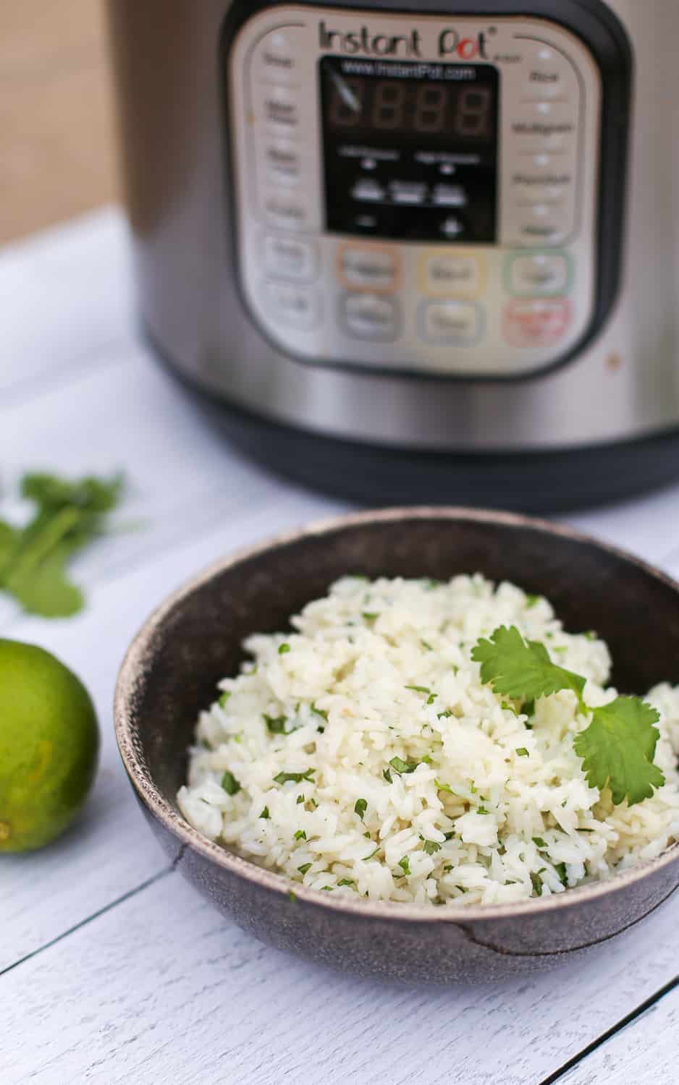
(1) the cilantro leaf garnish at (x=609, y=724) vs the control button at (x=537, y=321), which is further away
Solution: The control button.
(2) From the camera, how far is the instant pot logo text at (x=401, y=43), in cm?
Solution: Roughly 61.5 cm.
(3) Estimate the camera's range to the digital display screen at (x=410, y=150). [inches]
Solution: Roughly 25.0 in.
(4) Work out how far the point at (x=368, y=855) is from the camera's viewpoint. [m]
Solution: Roughly 0.525 m.
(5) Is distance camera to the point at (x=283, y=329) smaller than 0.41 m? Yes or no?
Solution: No.
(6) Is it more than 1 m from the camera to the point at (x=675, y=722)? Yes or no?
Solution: No.
